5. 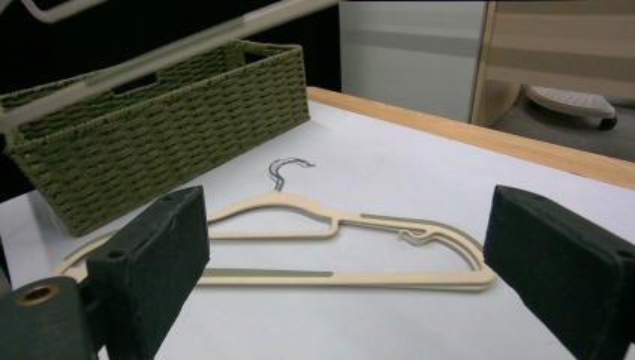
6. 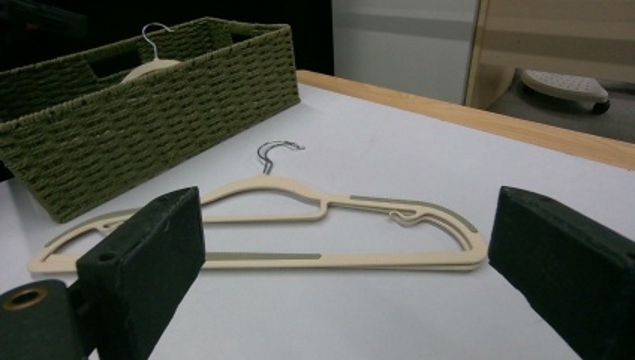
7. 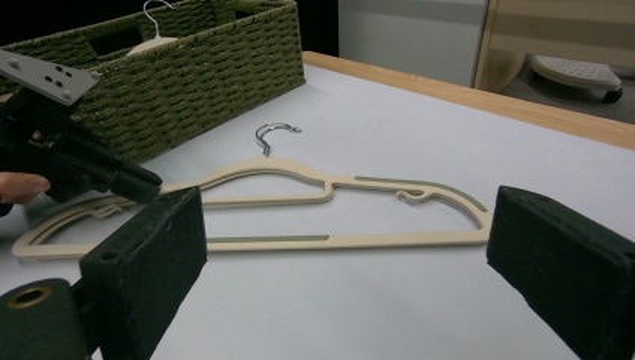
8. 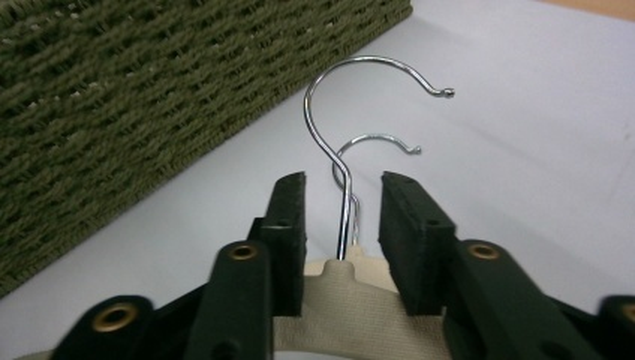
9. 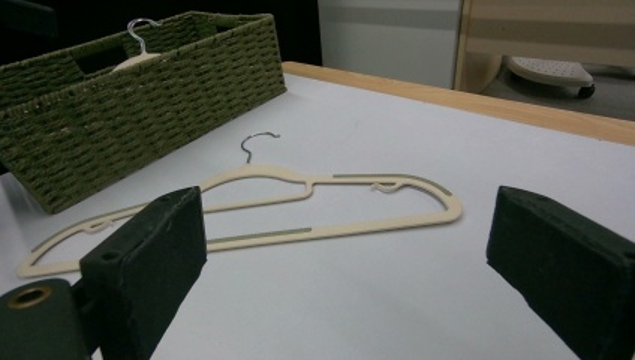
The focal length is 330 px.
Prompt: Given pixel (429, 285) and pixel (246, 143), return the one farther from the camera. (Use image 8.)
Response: pixel (246, 143)

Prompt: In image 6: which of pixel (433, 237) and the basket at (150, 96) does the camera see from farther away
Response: basket at (150, 96)

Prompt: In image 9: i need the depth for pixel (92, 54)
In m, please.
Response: 0.555

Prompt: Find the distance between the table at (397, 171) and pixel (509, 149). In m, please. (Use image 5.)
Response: 0.178

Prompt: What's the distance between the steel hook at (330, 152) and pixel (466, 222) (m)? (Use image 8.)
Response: 0.088

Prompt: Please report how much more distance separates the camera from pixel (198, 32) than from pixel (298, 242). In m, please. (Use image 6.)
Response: 0.330

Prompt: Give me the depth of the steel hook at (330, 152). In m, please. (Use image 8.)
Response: 0.206

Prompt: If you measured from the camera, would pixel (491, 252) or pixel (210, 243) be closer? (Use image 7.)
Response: pixel (491, 252)

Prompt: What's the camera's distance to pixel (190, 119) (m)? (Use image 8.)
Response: 0.207

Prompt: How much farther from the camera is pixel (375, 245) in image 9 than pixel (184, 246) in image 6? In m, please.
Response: 0.192

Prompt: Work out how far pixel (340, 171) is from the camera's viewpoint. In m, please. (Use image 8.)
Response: 0.195

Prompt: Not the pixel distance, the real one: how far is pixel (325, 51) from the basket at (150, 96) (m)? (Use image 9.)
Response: 1.438

